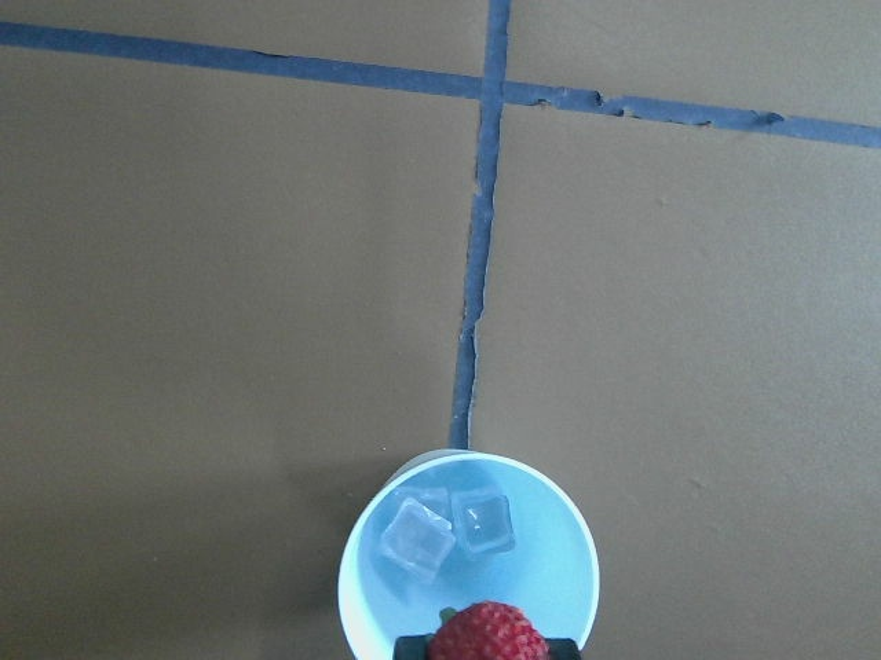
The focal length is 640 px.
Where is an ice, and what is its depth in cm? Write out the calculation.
Pixel: (417, 542)
Endpoints: (391, 522), (445, 557)
Size in the image = sqrt((445 - 391)^2 + (557 - 522)^2) = 64 px
Real size: about 2.7 cm
Depth = focal length * real size / size in the image = 640 * 2.7 / 64 = 27.0 cm
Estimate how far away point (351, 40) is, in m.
0.275
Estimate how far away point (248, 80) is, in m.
0.271
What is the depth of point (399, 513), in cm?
25.9
